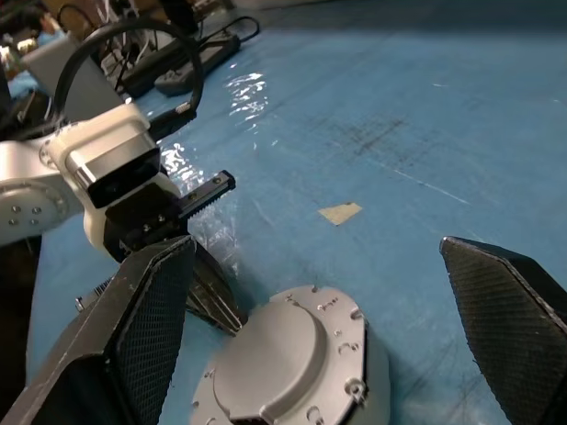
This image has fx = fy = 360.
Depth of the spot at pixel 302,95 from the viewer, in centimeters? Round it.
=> 48 cm
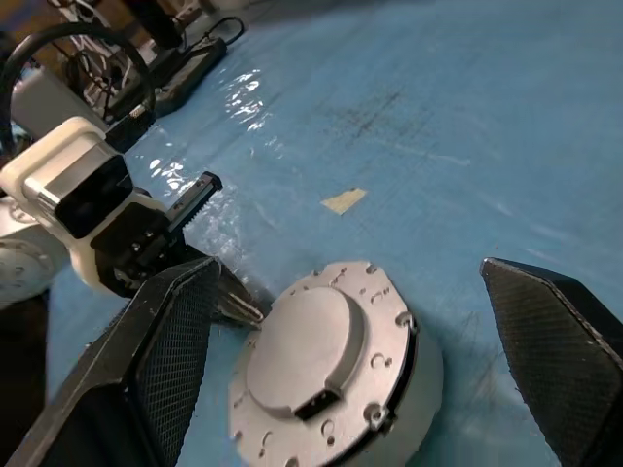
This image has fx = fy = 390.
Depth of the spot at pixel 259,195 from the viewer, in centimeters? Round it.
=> 35 cm
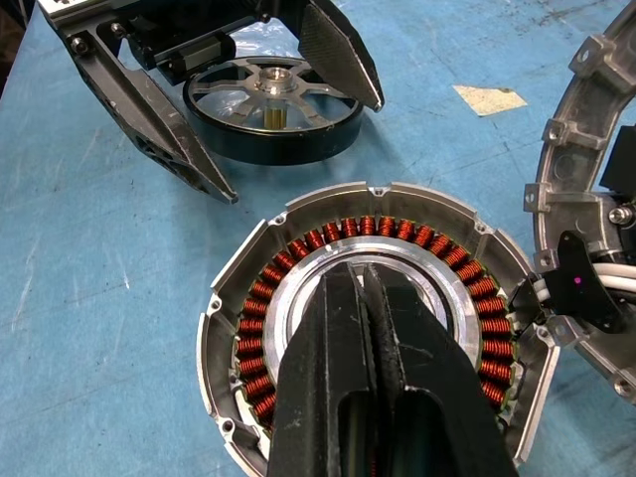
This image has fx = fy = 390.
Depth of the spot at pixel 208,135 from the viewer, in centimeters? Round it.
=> 16 cm
